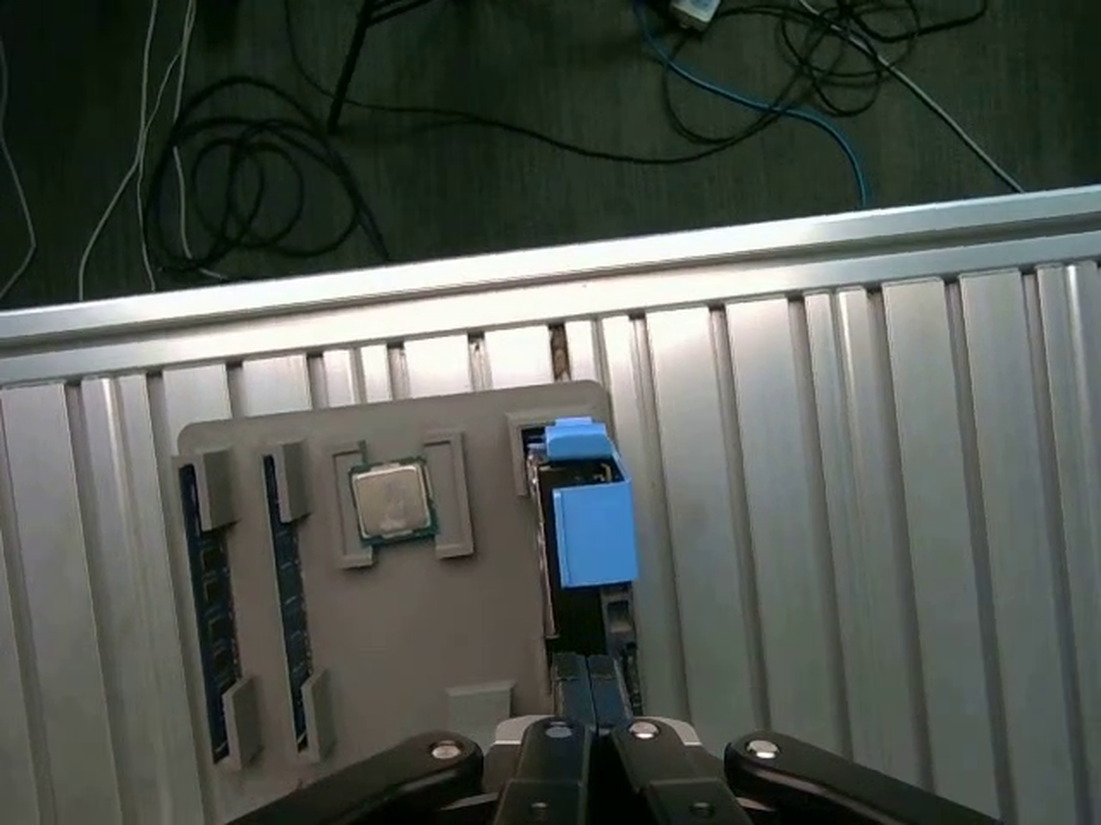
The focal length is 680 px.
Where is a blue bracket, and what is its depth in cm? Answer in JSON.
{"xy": [594, 514], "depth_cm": 17.7}
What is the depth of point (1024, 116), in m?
1.191
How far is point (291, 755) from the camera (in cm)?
32.8
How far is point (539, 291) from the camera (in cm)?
33.8
